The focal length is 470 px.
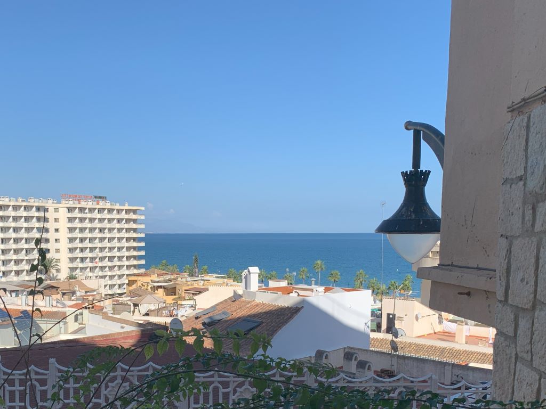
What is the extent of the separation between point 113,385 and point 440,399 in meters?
4.19

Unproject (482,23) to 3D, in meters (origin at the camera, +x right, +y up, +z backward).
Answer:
(1.27, 1.10, -2.84)

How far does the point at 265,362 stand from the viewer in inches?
80.4

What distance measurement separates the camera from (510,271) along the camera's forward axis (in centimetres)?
189

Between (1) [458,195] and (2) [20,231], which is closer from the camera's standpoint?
(1) [458,195]

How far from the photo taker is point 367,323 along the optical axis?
18.5m

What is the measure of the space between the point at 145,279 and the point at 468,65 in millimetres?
70213

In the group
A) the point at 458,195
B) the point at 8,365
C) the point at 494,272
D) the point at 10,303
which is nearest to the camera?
the point at 494,272

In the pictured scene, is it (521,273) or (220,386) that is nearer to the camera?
(521,273)

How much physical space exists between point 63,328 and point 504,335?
58.3ft

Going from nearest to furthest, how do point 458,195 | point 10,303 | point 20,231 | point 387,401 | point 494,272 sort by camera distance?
point 387,401 < point 494,272 < point 458,195 < point 10,303 < point 20,231

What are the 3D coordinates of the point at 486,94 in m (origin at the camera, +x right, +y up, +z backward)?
(1.24, 0.64, -2.72)

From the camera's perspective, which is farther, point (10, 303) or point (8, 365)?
point (10, 303)

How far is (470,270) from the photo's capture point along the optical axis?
2645 millimetres

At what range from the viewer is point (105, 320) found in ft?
56.7

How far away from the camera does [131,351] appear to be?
2.33 metres

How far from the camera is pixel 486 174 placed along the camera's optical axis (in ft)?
8.63

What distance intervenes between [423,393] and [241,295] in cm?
1791

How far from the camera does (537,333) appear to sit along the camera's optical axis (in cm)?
169

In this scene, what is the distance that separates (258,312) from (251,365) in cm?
1436

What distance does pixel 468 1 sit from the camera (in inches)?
119

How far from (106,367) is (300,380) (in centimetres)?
418

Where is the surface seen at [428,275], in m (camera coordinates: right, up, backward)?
(1.01, -0.46, -3.02)
